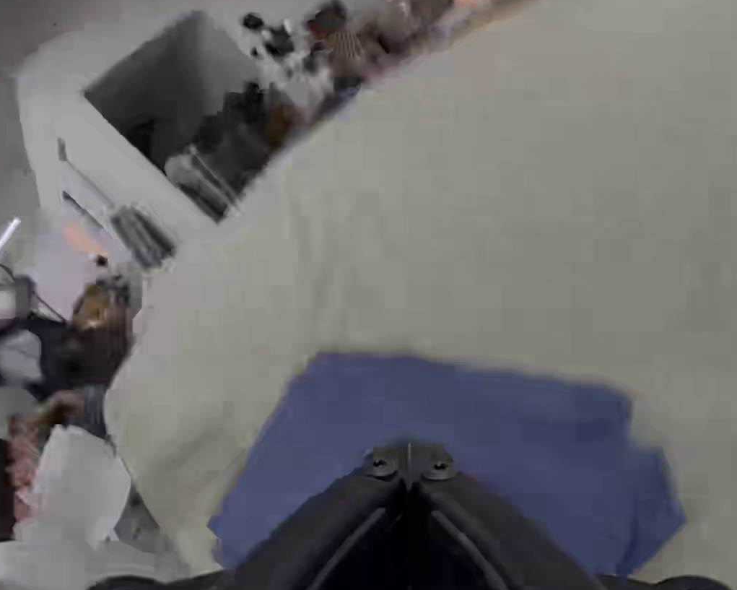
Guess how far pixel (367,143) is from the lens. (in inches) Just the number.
20.6
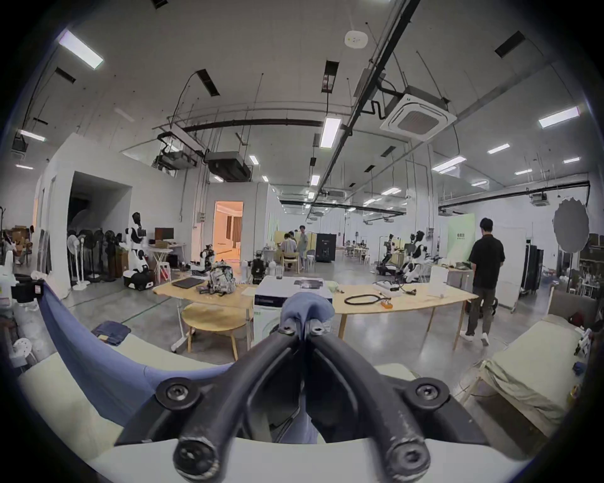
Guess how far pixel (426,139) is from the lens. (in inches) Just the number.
96.9
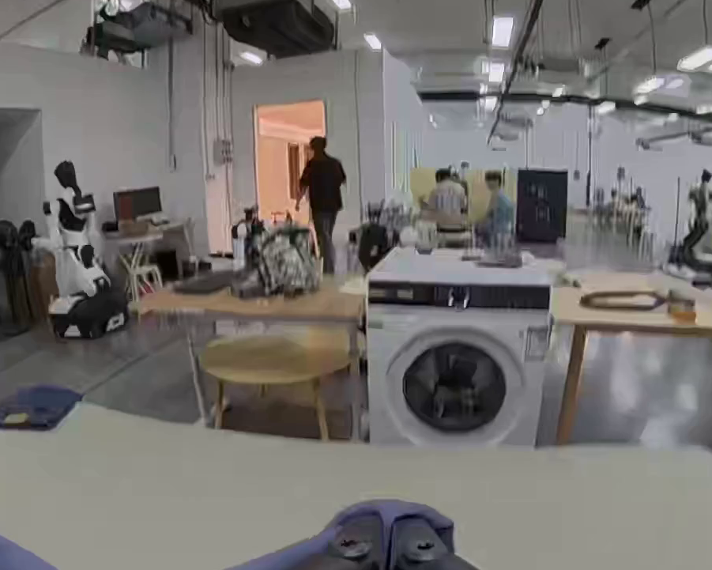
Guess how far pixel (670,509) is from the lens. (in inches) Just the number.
25.4
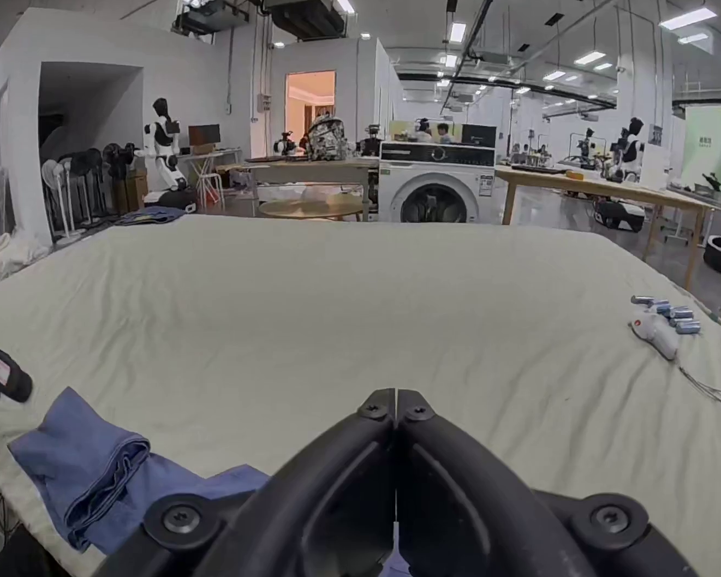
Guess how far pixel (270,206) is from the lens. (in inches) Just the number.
77.9
